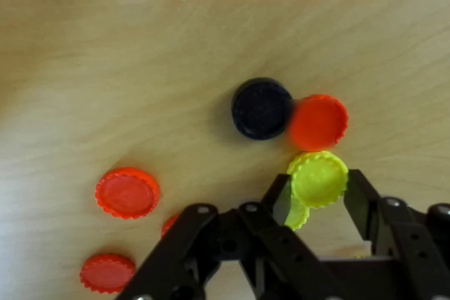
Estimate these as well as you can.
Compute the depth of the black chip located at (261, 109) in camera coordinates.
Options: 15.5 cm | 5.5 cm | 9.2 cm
15.5 cm
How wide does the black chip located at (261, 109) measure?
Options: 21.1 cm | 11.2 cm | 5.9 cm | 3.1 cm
3.1 cm
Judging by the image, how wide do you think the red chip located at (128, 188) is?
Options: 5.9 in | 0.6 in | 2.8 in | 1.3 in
1.3 in
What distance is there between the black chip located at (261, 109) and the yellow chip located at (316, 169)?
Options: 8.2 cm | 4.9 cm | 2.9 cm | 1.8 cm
4.9 cm
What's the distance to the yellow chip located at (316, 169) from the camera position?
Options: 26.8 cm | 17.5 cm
17.5 cm
